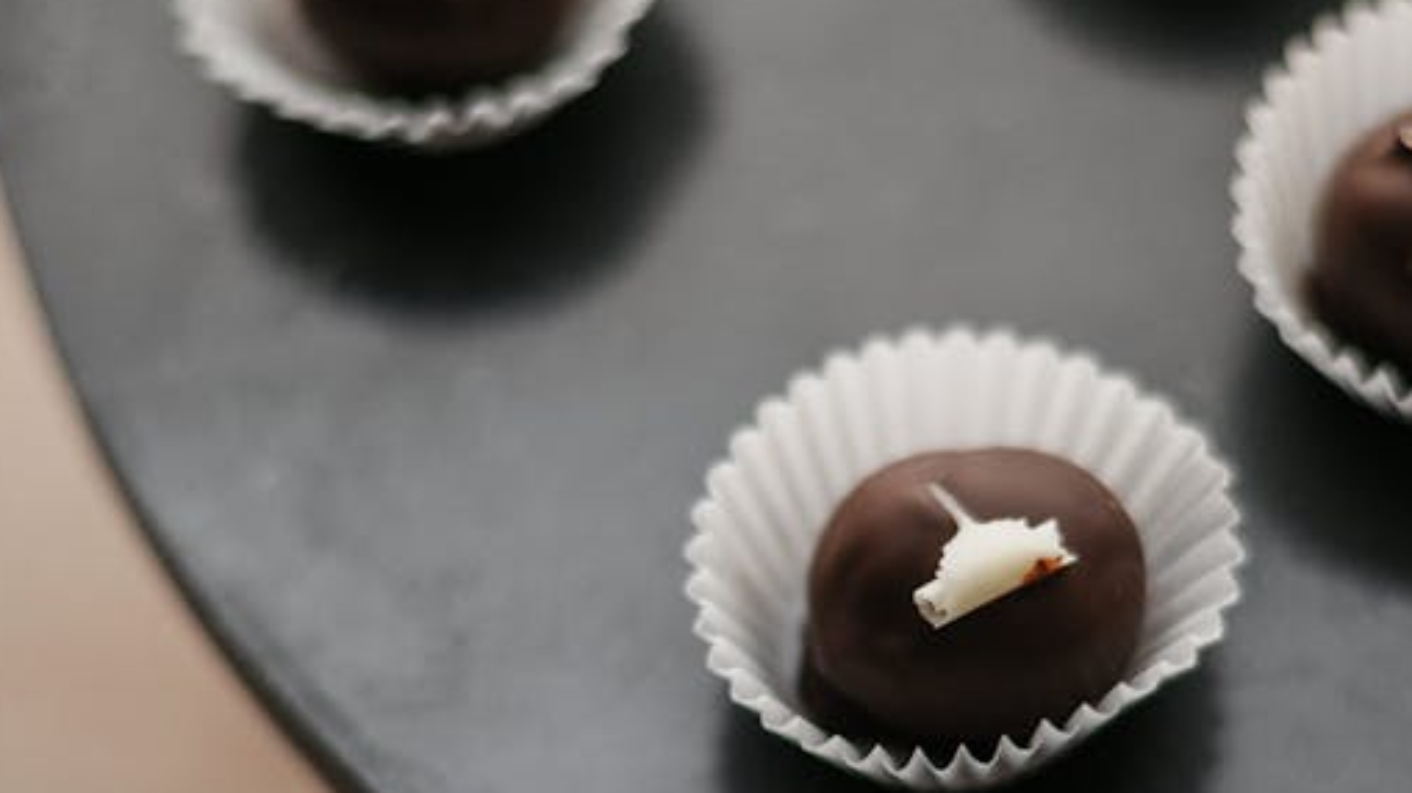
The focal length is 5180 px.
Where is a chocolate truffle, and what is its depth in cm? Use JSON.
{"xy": [969, 600], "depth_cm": 40.7}
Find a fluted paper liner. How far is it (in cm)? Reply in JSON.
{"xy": [950, 411], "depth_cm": 43.7}
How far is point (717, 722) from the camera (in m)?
0.43
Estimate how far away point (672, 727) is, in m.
0.43
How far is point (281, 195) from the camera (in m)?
0.45
